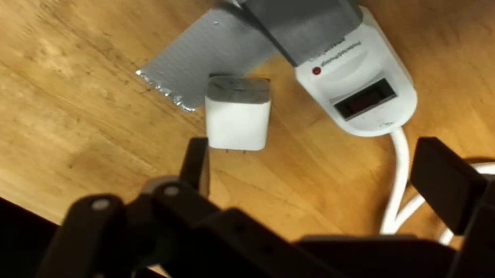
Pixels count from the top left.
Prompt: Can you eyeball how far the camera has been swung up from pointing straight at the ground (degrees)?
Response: ~44 deg

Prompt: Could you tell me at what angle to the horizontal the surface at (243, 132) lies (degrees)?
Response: ~1 deg

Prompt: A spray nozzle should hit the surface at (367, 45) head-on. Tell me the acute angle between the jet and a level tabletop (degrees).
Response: ~83 deg

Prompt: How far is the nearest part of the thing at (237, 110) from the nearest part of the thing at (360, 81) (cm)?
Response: ~2.5 centimeters

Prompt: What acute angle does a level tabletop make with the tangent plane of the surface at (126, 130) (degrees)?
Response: ~0 deg

